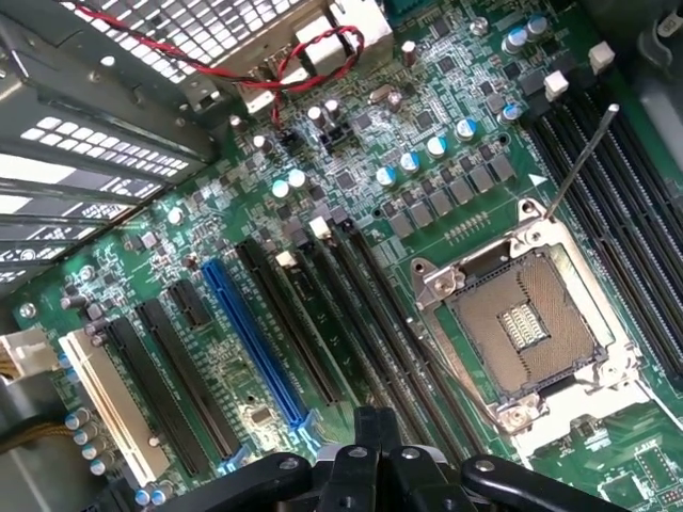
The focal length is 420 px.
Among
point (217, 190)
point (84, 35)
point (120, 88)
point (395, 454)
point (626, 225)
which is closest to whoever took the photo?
point (395, 454)

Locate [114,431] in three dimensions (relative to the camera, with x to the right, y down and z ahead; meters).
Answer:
(-0.114, 0.086, 0.209)

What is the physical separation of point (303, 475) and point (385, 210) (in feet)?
0.441

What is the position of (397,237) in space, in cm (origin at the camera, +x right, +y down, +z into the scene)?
(2.7, -1.1, 20.2)

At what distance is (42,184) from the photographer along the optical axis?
0.491ft

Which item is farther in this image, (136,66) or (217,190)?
(217,190)

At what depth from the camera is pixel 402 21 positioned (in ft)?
0.636

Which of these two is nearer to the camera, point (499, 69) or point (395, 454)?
point (395, 454)

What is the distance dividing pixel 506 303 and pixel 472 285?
0.018m

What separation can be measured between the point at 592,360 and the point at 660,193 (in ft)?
0.261

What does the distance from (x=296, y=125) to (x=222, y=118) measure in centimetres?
3.7

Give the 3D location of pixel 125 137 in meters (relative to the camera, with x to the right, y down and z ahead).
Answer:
(-0.076, -0.044, 0.146)

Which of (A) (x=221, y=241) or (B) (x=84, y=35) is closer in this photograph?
(B) (x=84, y=35)

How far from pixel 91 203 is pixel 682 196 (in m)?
0.261

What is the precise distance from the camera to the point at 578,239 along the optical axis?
19.2 cm

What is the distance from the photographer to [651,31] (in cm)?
16.1

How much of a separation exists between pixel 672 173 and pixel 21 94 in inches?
9.47

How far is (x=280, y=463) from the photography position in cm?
9.3

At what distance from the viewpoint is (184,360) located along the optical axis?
0.215 meters

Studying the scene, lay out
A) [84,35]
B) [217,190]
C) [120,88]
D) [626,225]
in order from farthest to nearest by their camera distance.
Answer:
[217,190]
[626,225]
[120,88]
[84,35]

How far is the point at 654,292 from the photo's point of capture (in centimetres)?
18.4

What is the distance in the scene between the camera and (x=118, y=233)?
219 millimetres

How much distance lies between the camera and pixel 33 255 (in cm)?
20.1
